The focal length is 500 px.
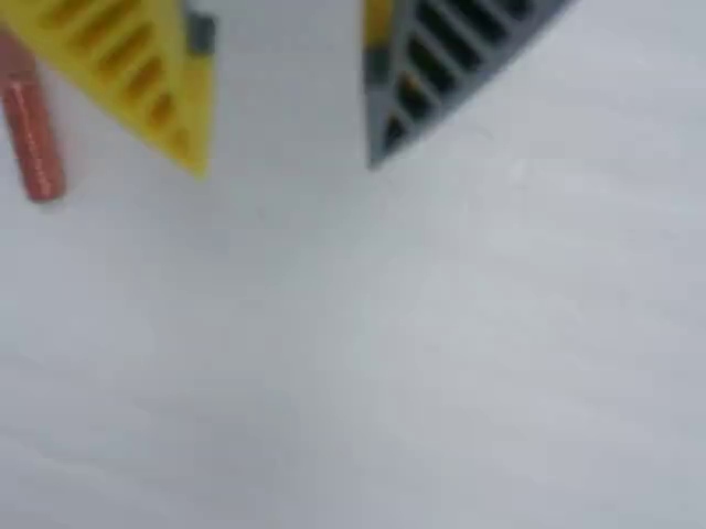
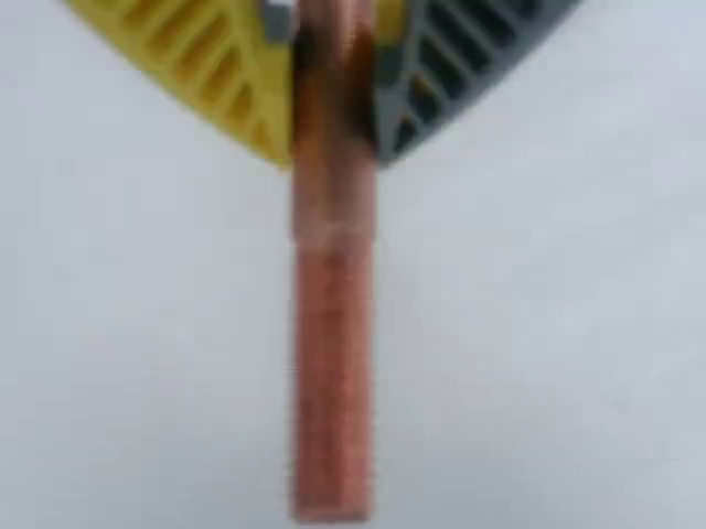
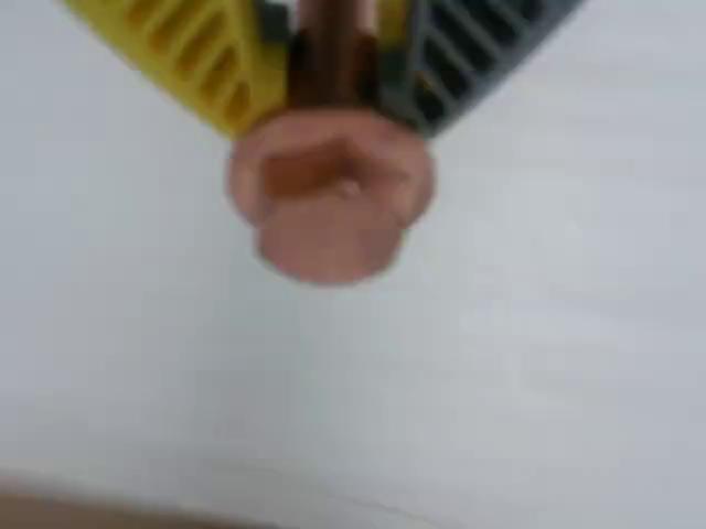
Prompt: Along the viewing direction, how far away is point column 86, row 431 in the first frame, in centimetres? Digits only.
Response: 20.6

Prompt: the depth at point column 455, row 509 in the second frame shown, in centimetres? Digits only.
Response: 19.5

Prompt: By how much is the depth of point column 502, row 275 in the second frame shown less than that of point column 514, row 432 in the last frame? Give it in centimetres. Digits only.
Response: 8.9

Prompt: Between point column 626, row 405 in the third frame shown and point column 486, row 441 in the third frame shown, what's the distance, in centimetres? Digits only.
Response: 8.1

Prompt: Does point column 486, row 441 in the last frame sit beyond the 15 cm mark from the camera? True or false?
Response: true

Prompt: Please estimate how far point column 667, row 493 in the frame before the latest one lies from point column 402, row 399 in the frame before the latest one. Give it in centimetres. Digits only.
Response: 10.3

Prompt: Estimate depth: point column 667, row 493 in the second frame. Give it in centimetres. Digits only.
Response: 18.3

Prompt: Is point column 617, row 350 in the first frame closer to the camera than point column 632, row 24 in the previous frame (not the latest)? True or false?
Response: false

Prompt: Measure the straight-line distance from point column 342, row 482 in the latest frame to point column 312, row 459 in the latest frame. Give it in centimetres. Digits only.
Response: 1.9

